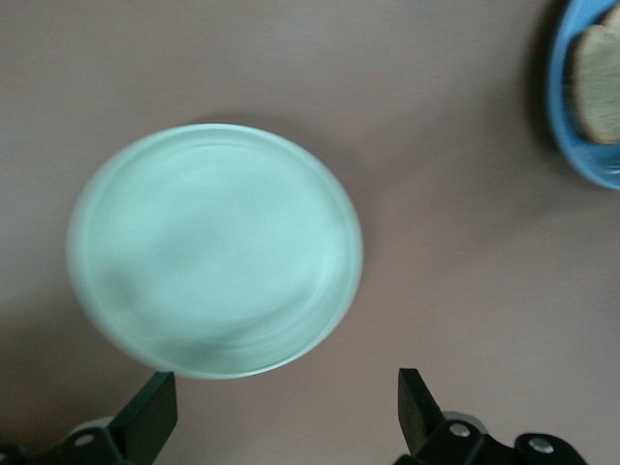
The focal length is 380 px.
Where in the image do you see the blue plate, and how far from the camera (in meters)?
(568,145), 0.288 meters

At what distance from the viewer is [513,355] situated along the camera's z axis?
1.246 feet

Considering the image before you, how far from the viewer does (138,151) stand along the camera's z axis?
0.805ft

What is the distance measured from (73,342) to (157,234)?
4.80 inches

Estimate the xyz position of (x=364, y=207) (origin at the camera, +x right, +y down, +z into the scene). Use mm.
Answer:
(41, -23, 301)

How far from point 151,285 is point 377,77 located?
228mm

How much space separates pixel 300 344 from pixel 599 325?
313 millimetres

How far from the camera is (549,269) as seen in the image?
0.350 metres

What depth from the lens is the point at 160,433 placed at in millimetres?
135

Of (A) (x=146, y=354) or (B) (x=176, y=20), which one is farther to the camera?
(A) (x=146, y=354)

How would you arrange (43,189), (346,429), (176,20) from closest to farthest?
1. (176,20)
2. (43,189)
3. (346,429)

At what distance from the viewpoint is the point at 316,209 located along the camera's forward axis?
0.925ft

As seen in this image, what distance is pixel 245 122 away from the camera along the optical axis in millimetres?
265

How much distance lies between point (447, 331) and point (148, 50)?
1.101 feet

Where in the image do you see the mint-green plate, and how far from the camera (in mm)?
[213,247], 284 mm

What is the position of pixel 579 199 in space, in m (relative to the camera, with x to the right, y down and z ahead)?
(0.236, -0.033, 0.329)

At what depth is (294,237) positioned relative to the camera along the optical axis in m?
0.290

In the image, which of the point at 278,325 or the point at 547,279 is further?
the point at 547,279

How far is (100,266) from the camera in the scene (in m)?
0.268
